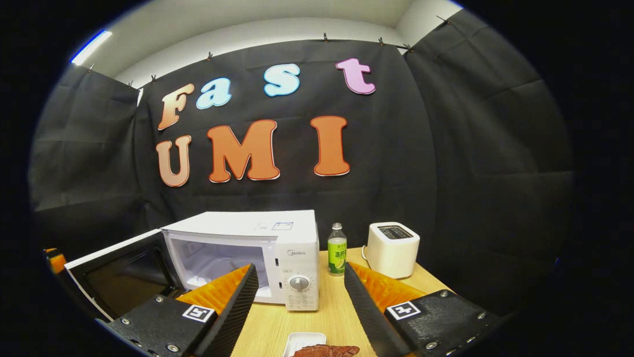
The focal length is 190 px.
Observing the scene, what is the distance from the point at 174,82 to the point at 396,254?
1506 mm

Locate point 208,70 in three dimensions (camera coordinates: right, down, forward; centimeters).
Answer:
(-62.8, -76.2, 79.4)

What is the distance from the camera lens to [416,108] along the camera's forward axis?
0.827 metres

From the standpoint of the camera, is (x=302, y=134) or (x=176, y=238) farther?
(x=302, y=134)

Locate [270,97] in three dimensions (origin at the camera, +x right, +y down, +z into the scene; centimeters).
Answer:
(-22.3, -46.1, 81.6)

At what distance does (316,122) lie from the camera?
2.658ft

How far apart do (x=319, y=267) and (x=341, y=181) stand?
1.731 feet

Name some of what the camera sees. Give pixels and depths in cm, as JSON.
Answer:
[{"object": "light wooden table", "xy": [331, 319], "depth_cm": 31.4}, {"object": "round dial", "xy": [299, 284], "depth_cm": 31.9}]

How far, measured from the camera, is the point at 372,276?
118mm

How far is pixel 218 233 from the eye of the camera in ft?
1.164

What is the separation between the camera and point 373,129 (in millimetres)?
823

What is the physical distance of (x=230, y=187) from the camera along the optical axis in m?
0.814

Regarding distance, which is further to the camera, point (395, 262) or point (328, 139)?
point (328, 139)

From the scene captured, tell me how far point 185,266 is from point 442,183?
3.712ft

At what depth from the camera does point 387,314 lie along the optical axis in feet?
0.215

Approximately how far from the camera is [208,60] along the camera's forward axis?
0.792 meters

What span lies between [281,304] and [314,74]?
108.7 centimetres

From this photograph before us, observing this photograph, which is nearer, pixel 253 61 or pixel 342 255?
pixel 342 255
